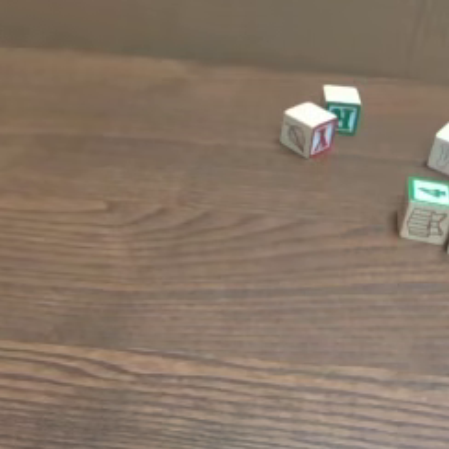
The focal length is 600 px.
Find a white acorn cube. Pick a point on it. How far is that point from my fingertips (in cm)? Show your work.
Where the fingertips would meet: pixel (216, 356), depth ~ 9.5 cm
White acorn cube: pixel (308, 122), depth ~ 46.0 cm
Ahead = object depth - fingertip depth = 46.0 - 9.5 = 36.5 cm
Right of the fingertips ~ 6.6 cm
Down from the fingertips ~ -5.1 cm
Distance = sqrt(ahead**2 + right**2 + down**2) = sqrt(36.5**2 + 6.6**2 + (-5.1)**2) = 37.4 cm
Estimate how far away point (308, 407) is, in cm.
27.7
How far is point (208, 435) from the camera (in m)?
0.26
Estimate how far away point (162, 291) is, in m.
0.34
